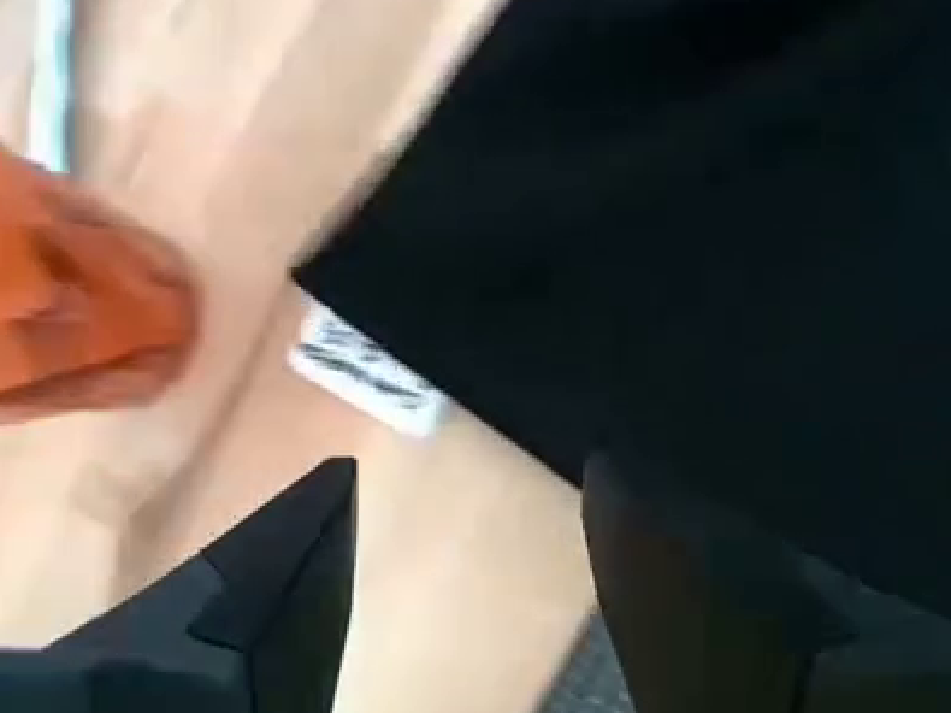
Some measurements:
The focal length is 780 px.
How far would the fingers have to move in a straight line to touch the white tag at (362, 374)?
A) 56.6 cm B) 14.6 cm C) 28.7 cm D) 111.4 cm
B) 14.6 cm
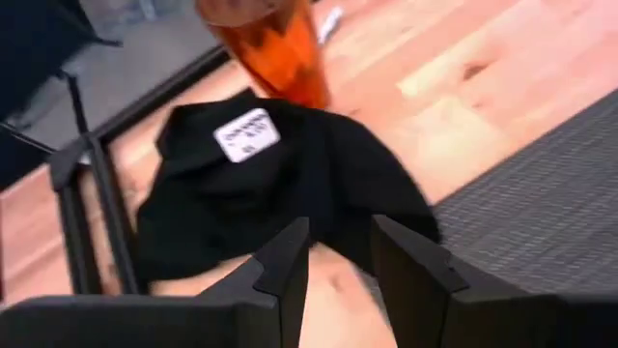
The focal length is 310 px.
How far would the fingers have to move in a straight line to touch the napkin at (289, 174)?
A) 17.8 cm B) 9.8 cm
A) 17.8 cm
